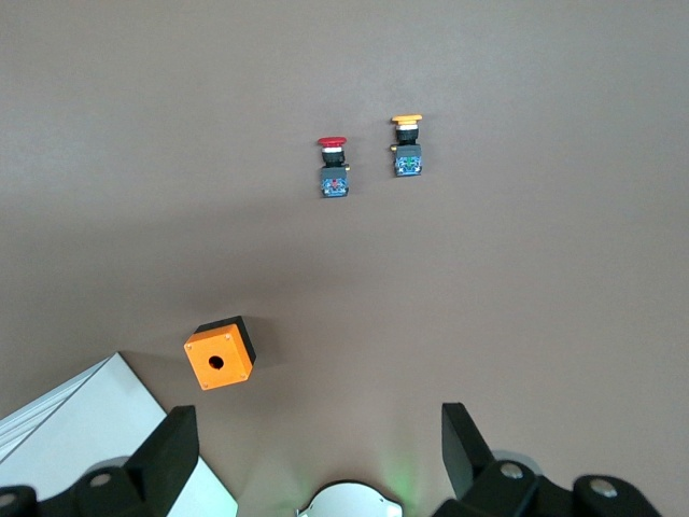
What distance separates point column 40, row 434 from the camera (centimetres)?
47.0 centimetres
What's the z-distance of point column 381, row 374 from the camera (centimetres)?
66.5 centimetres
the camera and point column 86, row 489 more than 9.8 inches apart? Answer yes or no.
no
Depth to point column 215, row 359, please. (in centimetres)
60.2 centimetres
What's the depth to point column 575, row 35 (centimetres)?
52.7 centimetres
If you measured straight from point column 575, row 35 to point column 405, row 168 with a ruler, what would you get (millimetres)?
273 millimetres
